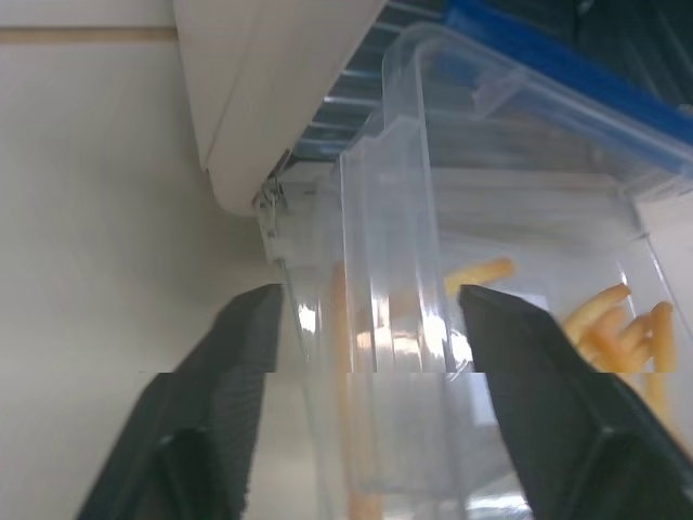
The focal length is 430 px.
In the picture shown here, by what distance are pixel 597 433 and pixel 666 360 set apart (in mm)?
177

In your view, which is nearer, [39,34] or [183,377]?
[183,377]

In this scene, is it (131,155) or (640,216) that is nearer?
(131,155)

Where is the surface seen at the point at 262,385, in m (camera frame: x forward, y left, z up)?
(0.088, 0.017, -0.025)

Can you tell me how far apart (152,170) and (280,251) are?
0.184 ft

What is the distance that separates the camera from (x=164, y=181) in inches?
6.13

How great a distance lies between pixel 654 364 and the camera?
196mm

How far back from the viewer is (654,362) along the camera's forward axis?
0.196 m

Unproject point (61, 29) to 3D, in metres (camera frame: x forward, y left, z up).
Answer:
(0.164, 0.111, 0.090)

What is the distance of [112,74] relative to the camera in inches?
6.48

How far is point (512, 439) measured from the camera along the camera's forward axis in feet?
0.258

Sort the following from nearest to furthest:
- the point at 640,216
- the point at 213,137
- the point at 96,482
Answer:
the point at 96,482 → the point at 213,137 → the point at 640,216

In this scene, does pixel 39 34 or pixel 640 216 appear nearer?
pixel 39 34

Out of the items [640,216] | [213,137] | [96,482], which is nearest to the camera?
[96,482]

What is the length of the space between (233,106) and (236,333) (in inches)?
2.97

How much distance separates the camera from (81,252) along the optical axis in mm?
141

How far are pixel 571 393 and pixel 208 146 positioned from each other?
0.137m

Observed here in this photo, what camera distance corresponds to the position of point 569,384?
0.066 m

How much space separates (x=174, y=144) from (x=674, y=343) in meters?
0.241

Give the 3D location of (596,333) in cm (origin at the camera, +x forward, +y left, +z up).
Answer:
(20.2, -11.9, -3.4)

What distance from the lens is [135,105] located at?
0.535 ft

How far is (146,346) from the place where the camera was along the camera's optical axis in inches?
5.49

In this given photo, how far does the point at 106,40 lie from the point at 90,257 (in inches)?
3.61
